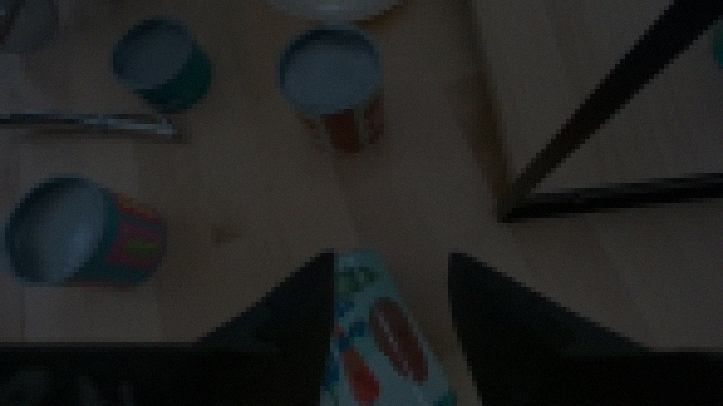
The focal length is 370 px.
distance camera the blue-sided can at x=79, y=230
21.0cm
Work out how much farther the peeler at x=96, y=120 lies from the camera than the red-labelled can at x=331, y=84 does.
5.8cm
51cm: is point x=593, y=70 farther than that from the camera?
No
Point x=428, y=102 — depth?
26.5cm
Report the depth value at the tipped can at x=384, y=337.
16.6cm
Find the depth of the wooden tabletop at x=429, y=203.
24.3cm
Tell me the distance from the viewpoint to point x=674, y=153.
19.1cm
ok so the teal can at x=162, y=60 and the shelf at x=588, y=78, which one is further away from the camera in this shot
The teal can
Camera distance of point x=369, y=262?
18.5cm
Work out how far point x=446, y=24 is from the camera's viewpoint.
28.3cm
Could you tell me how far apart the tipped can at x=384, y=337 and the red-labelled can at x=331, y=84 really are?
14.3cm
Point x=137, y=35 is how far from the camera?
27.5cm
